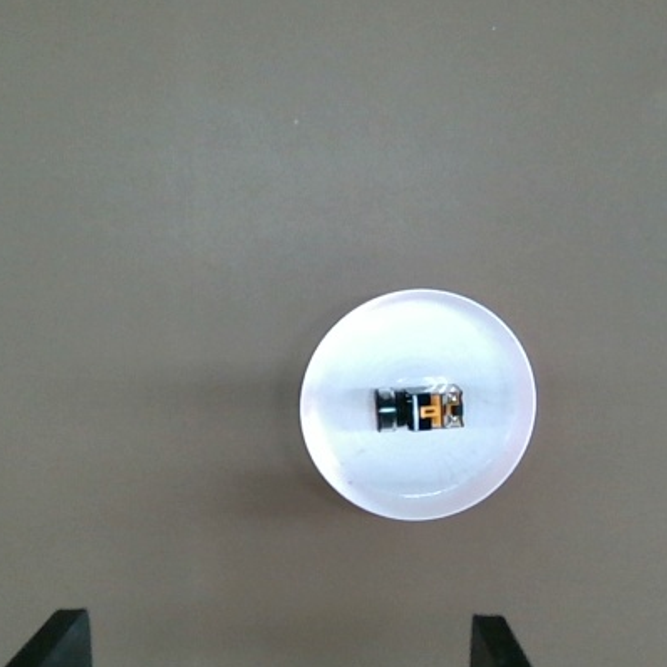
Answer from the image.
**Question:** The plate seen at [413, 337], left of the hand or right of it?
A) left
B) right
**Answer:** B) right

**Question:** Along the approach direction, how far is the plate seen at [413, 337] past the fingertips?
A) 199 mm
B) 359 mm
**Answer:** B) 359 mm

